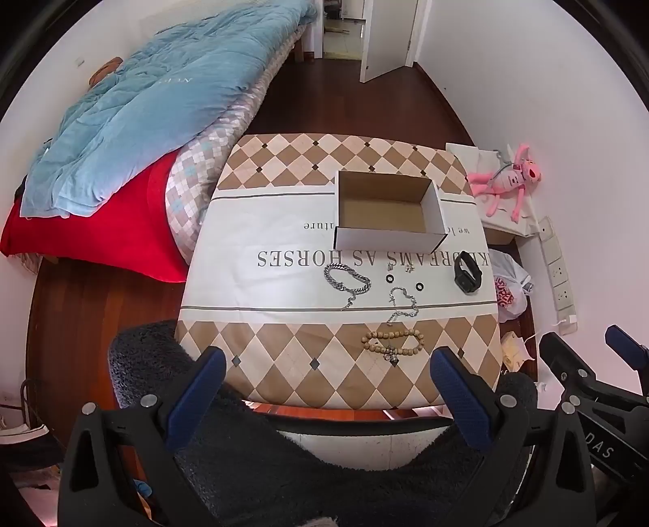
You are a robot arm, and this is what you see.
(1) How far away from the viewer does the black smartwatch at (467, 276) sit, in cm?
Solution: 37.5 cm
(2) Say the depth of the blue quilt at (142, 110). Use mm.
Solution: 352 mm
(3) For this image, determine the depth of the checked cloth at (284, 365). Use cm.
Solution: 35.0 cm
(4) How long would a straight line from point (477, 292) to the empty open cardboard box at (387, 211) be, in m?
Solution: 0.229 m
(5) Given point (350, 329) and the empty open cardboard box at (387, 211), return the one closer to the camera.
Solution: Point (350, 329)
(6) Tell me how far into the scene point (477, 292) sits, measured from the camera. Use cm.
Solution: 39.9 cm
